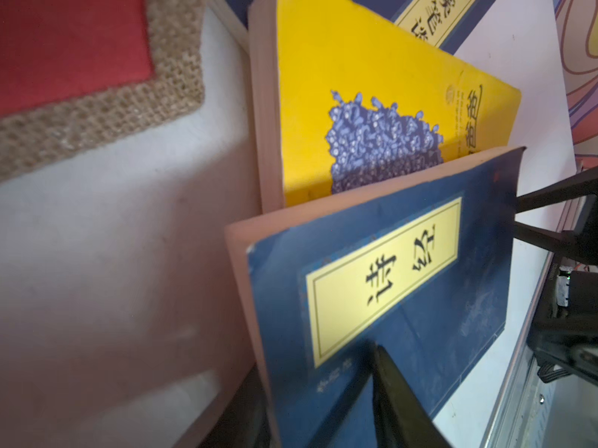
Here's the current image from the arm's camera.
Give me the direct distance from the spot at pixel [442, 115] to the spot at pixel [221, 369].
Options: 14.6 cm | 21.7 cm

14.6 cm

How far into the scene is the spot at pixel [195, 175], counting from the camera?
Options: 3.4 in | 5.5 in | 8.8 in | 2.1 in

3.4 in

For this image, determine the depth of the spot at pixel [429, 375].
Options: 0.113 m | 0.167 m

0.113 m

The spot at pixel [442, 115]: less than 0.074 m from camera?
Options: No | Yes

No

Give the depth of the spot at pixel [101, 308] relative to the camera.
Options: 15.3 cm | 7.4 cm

7.4 cm

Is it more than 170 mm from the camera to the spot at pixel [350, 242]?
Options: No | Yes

No

